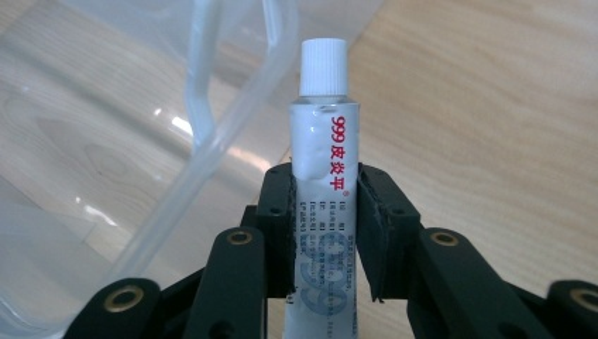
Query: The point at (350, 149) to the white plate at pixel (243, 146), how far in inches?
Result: The camera can't see the white plate from here.
Query: Give the pixel coordinates of the tube.
Result: (322, 170)
Query: Check whether the distance from the camera to the point at (521, 38) is below 20 inches.
Result: yes
